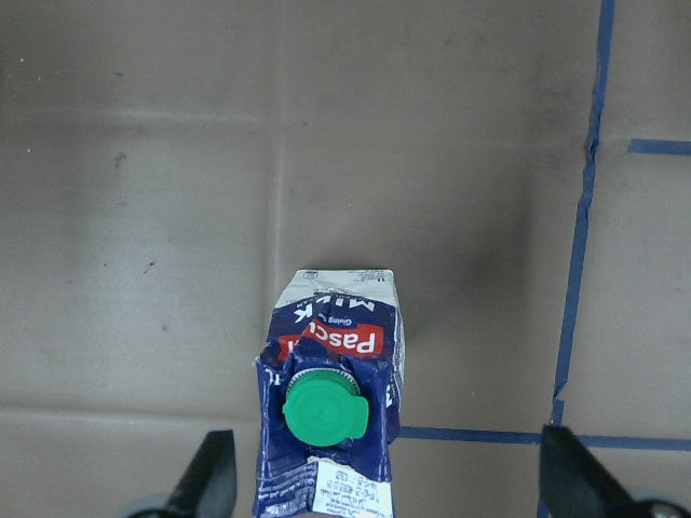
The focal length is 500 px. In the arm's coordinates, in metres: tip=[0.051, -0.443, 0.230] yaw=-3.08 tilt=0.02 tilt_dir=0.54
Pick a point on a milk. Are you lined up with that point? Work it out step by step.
Milk: pixel (329, 421)
Spot straight below the gripper: (379, 386)
Offset right in the image ≈ -0.021 m
Offset up in the image ≈ -0.016 m
Image right, in the arm's axes = (cos(yaw), sin(yaw)) = (cos(-3.08), sin(-3.08)) = (-0.998, -0.062)
Image up, in the arm's axes = (-sin(yaw), cos(yaw)) = (0.062, -0.998)
Move = offset right × image right + offset up × image up = -0.021 × (-0.998, -0.062) + (-0.016) × (0.062, -0.998) = (0.020, 0.017) m
New position = tip + move = (0.051, -0.443) + (0.020, 0.017) = (0.071, -0.426) m
Distance to move = √(0.020² + 0.017²) = 0.026 m
Lined up (within 0.02 m)? 0.026 ≥ 0.02, so no
